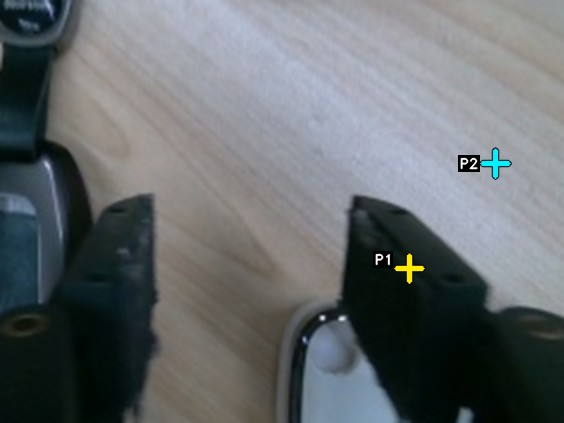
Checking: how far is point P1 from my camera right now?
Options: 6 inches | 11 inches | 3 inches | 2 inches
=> 3 inches
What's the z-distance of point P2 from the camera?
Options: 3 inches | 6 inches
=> 6 inches
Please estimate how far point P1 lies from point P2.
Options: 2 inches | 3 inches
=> 3 inches
